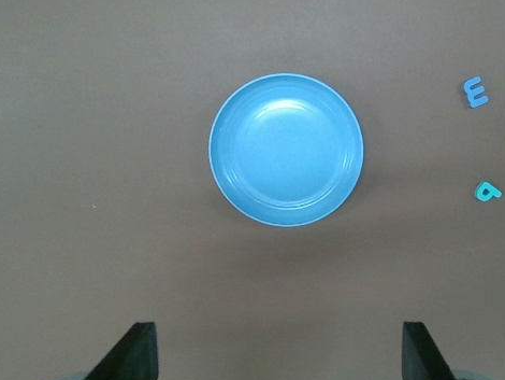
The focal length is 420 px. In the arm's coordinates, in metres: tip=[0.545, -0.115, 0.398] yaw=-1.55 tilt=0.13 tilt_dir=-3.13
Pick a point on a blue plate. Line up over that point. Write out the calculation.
Blue plate: at (286, 144)
Going straight down, the gripper lands at: (299, 157)
Error right in the image ≈ -0.018 m
Error up in the image ≈ 0.016 m
Image right, in the arm's axes = (cos(yaw), sin(yaw)) = (cos(-1.55), sin(-1.55)) = (0.021, -1.000)
Image up, in the arm's axes = (-sin(yaw), cos(yaw)) = (1.000, 0.021)
Move = error right × image right + error up × image up = -0.018 × (0.021, -1.000) + 0.016 × (1.000, 0.021) = (0.016, 0.018) m
Target = tip + move = (0.545, -0.115) + (0.016, 0.018) = (0.561, -0.097) m
Distance to move = √(0.016² + 0.018²) = 0.024 m
Lined up to begin with (within 0.02 m)? 0.024 ≥ 0.02, so no
